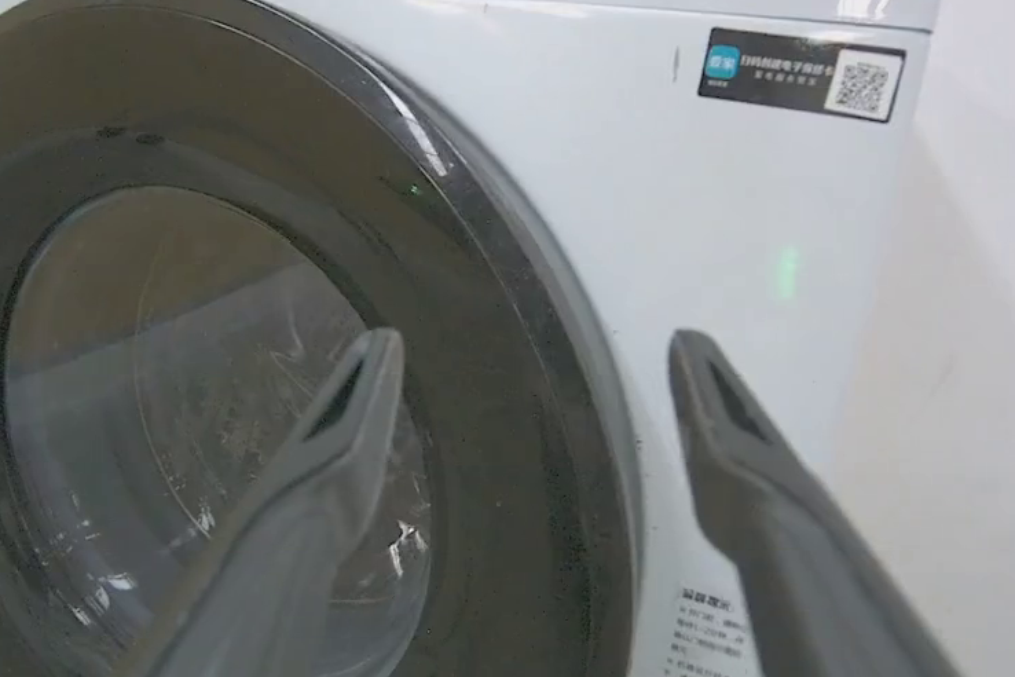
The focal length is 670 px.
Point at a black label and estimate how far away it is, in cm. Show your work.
Position in the image: (805, 74)
Edge pixels: (705, 59), (897, 87)
Span in the image = sqrt((897 - 705)^2 + (87 - 59)^2) = 194 px
True span ≈ 6.5 cm
Depth = focal length * true span / span in the image = 670 * 6.5 / 194 = 22.4 cm
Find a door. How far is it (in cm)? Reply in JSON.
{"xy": [168, 374], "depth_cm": 42.4}
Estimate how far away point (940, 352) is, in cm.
70.2
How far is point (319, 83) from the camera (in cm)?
25.4
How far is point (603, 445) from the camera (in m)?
0.25
